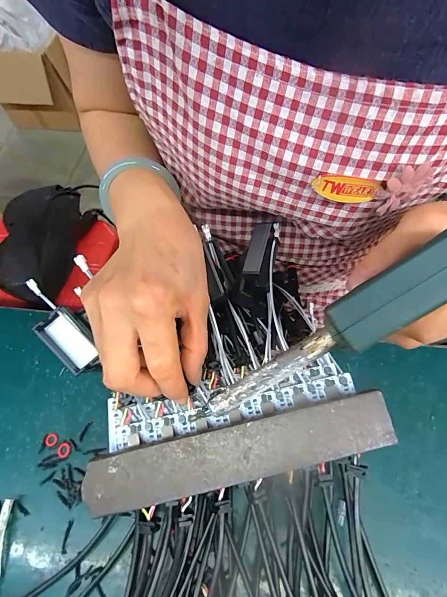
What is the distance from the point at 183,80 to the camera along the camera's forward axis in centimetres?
19.1

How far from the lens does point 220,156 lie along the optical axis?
216 mm

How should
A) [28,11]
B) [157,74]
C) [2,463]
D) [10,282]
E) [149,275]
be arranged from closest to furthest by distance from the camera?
[149,275]
[157,74]
[2,463]
[10,282]
[28,11]

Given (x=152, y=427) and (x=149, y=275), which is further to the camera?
(x=152, y=427)

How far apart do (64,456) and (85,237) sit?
47.2cm

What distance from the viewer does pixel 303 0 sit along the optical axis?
0.513 ft

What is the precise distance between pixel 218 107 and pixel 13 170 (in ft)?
5.07

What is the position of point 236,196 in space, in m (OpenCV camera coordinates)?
(0.010, -0.077, 0.241)

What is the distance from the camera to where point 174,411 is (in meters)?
0.23

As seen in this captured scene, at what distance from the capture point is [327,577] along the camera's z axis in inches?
8.20

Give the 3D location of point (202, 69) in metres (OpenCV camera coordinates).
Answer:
(-0.012, -0.133, 0.186)

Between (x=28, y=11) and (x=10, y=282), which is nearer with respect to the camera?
(x=10, y=282)

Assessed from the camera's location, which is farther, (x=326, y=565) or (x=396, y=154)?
(x=326, y=565)

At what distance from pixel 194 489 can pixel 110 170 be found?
24.6cm

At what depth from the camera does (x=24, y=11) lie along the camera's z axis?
1313 millimetres

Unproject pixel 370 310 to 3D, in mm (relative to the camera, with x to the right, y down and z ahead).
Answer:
(69, 5, 150)

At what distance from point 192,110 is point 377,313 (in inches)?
6.45

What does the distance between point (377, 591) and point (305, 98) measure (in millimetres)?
310

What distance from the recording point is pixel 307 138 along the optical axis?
0.20 m

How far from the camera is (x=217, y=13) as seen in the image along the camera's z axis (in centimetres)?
17.2

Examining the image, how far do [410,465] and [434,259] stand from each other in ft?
0.59

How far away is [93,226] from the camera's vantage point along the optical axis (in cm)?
64.4

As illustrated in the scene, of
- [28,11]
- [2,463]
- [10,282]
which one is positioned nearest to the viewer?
[2,463]
